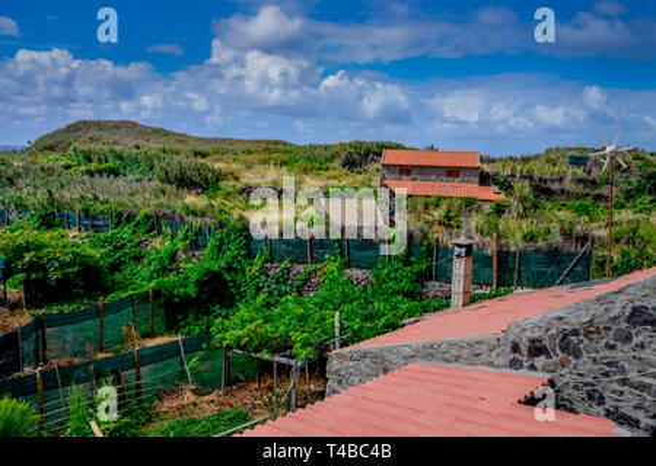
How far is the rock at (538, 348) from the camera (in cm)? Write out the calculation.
Edge pixels: (526, 353), (550, 354)
True size ≈ 26.6 cm
Size in the image = sqrt((550 - 526)^2 + (354 - 353)^2) = 24 px
Focal length ≈ 460 px
Depth = focal length * true size / size in the image = 460 * 26.6 / 24 = 509.8 cm
